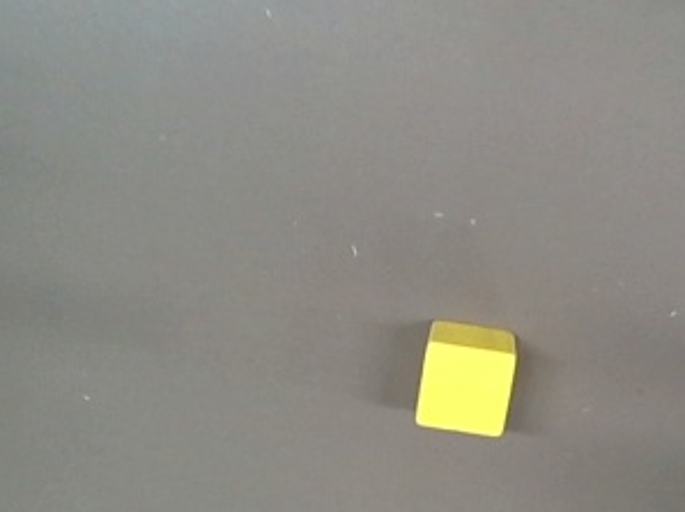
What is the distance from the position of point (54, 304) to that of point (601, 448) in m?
0.342

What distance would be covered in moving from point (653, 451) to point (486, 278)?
5.86 inches

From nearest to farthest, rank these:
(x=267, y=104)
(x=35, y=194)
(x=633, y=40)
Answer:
(x=633, y=40)
(x=267, y=104)
(x=35, y=194)

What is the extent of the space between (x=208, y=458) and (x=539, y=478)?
0.675ft

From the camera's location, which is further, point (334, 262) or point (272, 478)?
point (272, 478)

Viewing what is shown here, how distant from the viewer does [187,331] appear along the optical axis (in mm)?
557

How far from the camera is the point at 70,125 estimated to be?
1.787 ft

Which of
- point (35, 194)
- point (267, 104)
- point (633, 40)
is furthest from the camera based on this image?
point (35, 194)

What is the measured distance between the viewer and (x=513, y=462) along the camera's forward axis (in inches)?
21.13

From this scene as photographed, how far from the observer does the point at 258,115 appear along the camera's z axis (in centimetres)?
52.3

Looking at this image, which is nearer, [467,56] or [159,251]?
[467,56]

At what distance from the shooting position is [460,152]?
506mm

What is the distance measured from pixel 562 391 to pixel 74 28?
1.148ft

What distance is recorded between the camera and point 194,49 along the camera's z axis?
0.522m

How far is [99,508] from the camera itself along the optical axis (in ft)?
1.939

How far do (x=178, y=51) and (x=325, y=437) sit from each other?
0.243 metres

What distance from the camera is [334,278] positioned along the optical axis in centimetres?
53.4

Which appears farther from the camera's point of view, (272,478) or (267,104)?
(272,478)

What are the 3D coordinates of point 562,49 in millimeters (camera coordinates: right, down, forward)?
(122, -115, 484)

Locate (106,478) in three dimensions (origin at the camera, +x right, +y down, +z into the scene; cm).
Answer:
(-14.5, 14.0, 58.6)

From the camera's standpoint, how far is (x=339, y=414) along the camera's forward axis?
0.551 meters

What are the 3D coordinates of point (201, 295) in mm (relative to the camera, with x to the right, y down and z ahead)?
(-82, 23, 551)

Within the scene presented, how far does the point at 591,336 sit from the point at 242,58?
25.7cm
